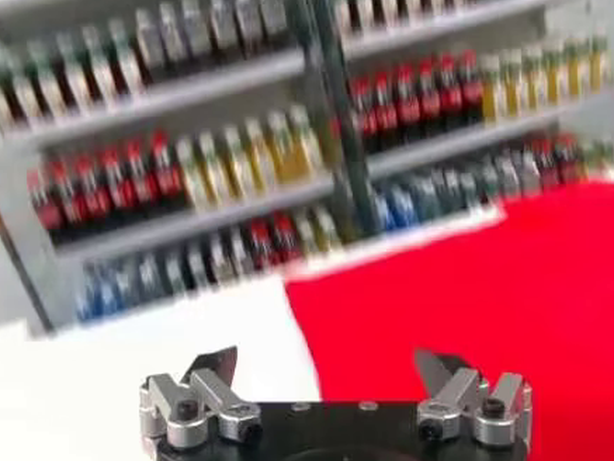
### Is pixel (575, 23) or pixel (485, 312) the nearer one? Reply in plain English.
Of pixel (485, 312) and pixel (575, 23), the one nearer the lens is pixel (485, 312).

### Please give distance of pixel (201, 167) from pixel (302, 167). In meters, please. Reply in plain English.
Pixel (201, 167) and pixel (302, 167) sit about 0.28 meters from each other.

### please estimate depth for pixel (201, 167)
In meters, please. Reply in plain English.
By my estimate, pixel (201, 167) is 1.27 meters from the camera.

